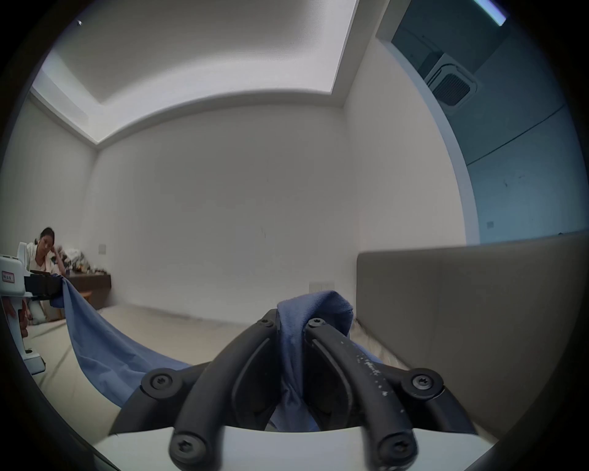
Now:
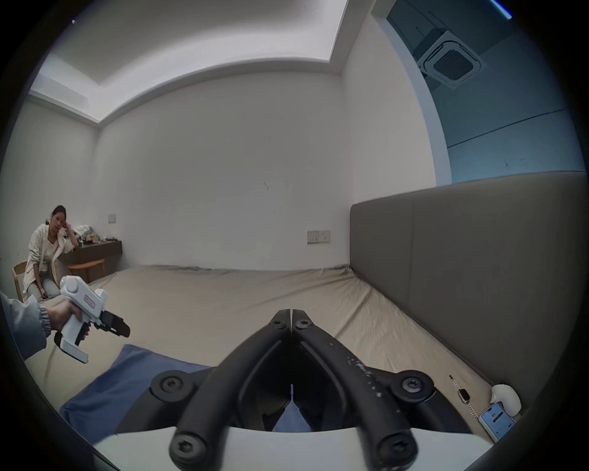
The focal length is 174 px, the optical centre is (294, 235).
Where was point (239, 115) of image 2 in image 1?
[236, 151]
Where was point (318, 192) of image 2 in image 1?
[321, 239]
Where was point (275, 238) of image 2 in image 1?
[274, 290]
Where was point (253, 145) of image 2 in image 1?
[250, 184]
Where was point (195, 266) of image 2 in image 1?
[186, 314]
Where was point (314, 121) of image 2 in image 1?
[317, 158]
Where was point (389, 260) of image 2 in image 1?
[406, 323]
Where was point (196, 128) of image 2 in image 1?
[191, 162]
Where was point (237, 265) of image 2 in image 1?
[231, 317]
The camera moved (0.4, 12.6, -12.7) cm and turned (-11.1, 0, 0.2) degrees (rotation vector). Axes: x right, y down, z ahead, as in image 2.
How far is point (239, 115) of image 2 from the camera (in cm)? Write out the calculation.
Same point in image 1: (236, 151)
Lens distortion: too large to triangulate
Depth by eye ~ 121.9 cm
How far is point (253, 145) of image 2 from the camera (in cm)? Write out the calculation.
Same point in image 1: (250, 184)
Lens distortion: too large to triangulate
Depth by eye ~ 125.1 cm
